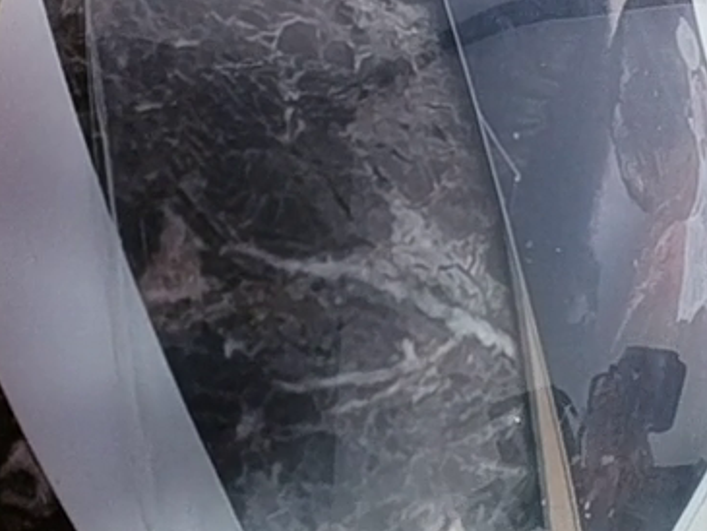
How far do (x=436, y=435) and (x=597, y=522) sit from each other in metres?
0.083

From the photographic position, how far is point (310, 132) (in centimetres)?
12.0

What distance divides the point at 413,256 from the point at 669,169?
0.131 metres

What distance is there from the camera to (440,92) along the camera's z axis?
14.2cm

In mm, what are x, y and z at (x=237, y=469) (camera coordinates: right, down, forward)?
(-20, 35, 109)

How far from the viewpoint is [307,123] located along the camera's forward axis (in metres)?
0.119

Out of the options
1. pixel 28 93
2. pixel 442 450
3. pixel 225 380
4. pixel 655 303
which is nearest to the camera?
pixel 28 93

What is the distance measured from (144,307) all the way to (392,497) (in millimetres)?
66

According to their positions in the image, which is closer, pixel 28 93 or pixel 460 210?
pixel 28 93

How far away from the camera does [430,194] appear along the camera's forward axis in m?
0.140

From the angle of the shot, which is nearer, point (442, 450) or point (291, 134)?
point (291, 134)

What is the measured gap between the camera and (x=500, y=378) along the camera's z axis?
15.4 cm

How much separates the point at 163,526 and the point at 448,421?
0.068 m

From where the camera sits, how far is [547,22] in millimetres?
165

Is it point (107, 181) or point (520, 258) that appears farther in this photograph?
point (520, 258)

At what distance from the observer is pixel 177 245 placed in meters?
0.103

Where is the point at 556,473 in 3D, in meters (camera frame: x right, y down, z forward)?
(0.055, 0.057, 0.169)

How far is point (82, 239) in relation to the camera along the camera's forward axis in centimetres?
9.3

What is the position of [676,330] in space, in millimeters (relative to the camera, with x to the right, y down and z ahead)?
(116, 23, 219)

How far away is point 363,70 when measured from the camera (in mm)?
128

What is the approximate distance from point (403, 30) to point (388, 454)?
0.088 metres

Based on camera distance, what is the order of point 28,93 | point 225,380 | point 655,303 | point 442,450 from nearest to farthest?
point 28,93 < point 225,380 < point 442,450 < point 655,303

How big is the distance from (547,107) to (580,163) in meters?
0.020
